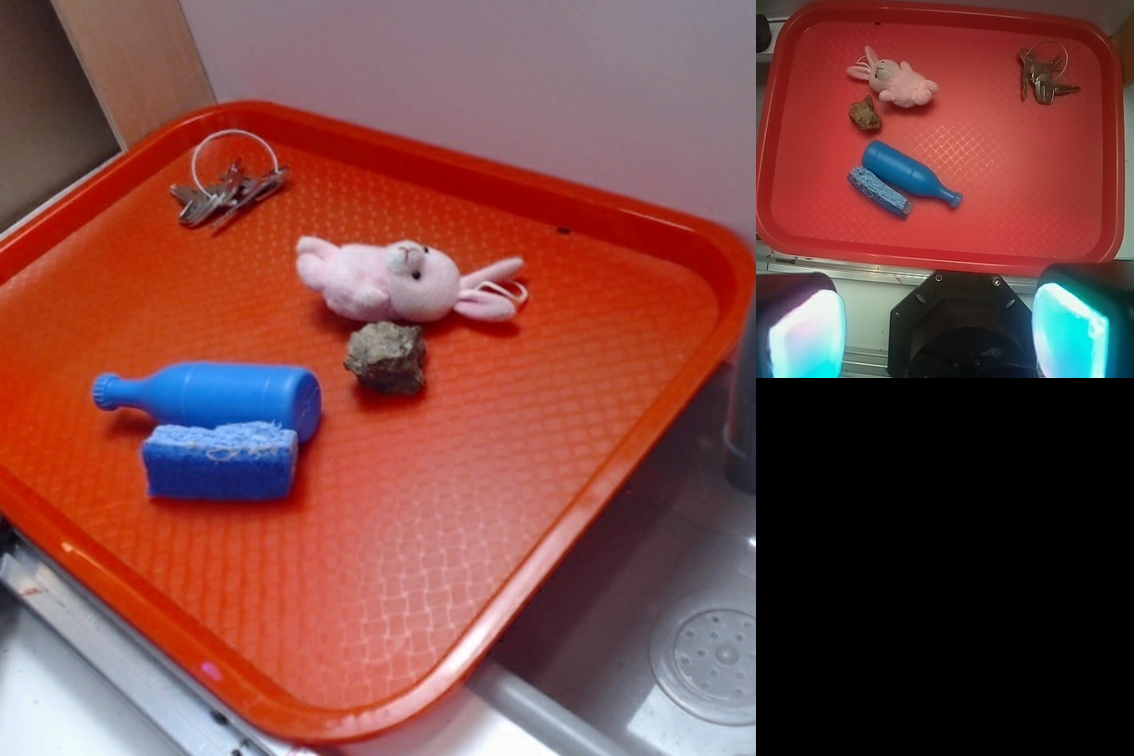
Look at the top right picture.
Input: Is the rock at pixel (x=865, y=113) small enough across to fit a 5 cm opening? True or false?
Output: true
